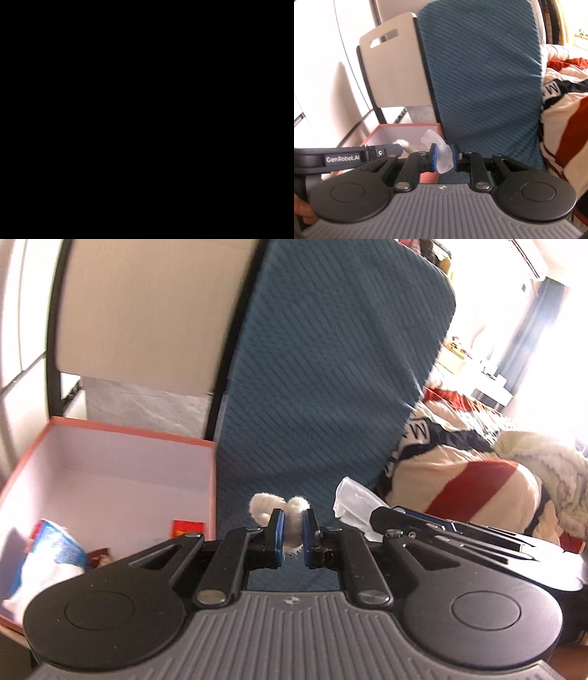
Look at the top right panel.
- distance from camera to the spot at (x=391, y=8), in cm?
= 120.7
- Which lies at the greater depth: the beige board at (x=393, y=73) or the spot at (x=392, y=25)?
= beige board at (x=393, y=73)
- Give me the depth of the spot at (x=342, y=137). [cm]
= 53.2
